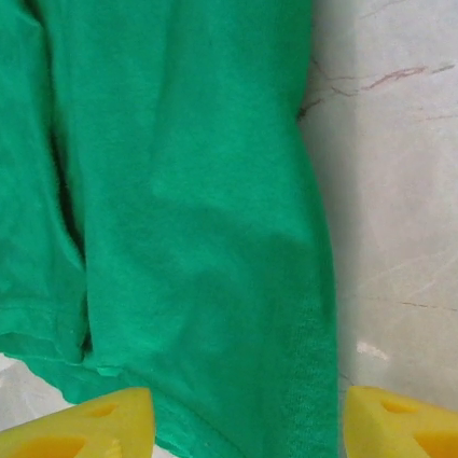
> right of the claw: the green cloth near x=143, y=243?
no
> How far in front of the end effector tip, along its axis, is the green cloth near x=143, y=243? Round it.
6 cm
